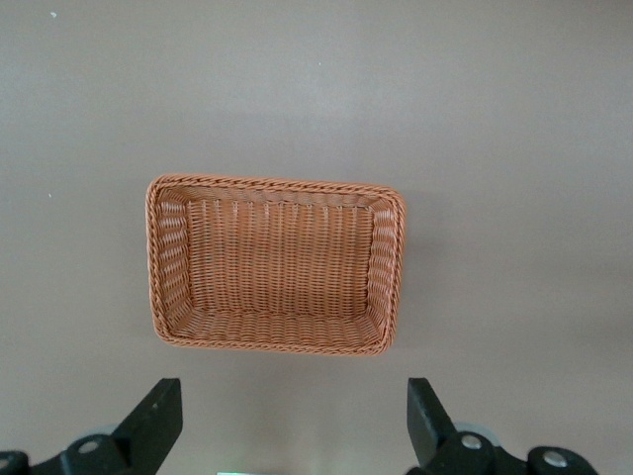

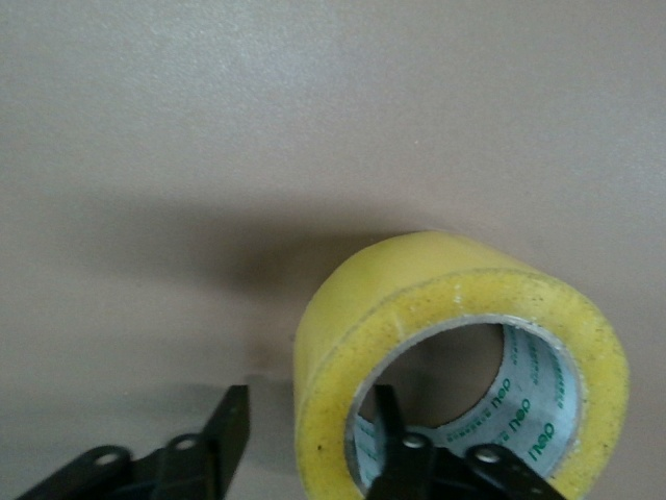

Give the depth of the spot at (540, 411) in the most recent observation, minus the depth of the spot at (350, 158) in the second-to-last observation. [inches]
-15.9
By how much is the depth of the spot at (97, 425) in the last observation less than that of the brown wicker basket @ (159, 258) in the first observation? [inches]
14.4
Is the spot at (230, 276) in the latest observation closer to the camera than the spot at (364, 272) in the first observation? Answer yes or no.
Yes.
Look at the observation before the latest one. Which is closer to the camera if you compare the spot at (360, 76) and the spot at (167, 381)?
spot at (167, 381)
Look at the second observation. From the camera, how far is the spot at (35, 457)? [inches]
6.4
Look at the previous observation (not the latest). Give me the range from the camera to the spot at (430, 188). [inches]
22.0
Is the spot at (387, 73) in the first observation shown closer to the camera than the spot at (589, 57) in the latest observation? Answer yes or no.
No.
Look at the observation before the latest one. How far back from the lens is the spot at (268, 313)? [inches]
23.6
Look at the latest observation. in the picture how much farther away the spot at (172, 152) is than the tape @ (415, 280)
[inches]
1.0
